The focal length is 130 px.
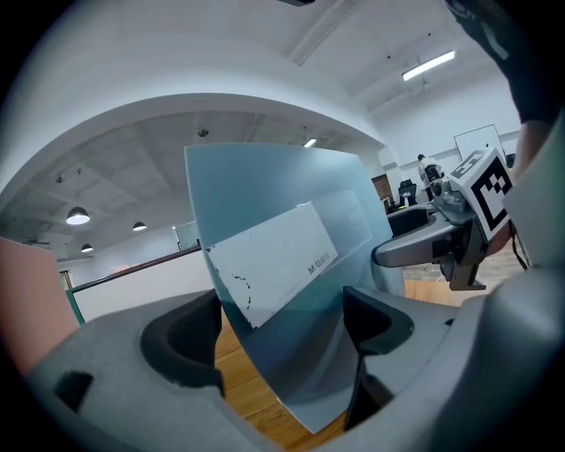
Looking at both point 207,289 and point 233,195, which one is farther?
point 207,289

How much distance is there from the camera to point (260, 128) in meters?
2.997

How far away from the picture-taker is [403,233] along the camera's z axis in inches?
6.72

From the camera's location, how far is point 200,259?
0.603 metres

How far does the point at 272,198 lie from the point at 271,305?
75mm

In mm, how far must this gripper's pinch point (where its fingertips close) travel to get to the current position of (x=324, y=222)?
62

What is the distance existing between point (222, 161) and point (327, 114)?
2.155 m

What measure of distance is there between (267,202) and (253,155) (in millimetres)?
42

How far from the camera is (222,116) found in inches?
89.04

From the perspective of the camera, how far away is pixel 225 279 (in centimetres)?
7.1

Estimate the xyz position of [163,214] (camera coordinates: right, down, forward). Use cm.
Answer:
(-466.6, -36.7, 425.1)

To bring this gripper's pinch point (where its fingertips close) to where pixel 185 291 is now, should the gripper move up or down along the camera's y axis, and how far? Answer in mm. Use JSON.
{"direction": "down", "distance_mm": 286}

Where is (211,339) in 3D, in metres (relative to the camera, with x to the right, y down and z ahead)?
(-0.045, 0.074, 0.064)

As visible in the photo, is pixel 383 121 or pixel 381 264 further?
pixel 383 121

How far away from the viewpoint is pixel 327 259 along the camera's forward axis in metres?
0.105

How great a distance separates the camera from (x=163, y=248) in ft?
14.287

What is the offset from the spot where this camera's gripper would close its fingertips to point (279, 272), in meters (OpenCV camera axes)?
(-0.010, -0.021, -0.024)

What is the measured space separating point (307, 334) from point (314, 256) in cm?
6.0

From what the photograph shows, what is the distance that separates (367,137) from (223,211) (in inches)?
133.92

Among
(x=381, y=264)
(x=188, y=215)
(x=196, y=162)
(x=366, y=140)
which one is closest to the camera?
(x=196, y=162)

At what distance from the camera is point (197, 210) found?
0.244 feet

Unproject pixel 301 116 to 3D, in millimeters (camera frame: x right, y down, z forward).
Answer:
(240, -1329, 1363)

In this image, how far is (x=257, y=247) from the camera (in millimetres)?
84

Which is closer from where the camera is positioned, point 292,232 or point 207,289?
point 292,232

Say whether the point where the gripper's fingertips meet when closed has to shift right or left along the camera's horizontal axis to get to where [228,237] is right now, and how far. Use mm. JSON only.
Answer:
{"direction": "left", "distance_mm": 41}

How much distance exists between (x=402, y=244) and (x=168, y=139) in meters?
3.889

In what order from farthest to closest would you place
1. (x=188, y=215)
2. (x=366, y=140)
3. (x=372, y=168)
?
(x=188, y=215) → (x=372, y=168) → (x=366, y=140)
